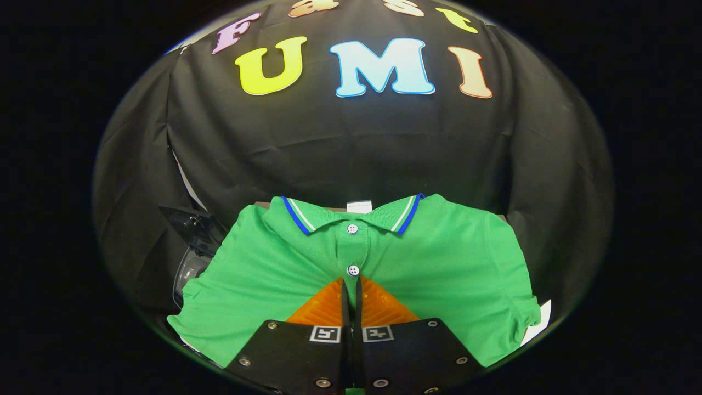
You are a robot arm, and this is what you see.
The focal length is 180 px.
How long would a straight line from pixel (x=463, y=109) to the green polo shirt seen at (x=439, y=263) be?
about 671mm

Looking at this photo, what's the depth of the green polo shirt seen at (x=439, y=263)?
about 147mm

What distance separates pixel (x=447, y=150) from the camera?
about 618mm

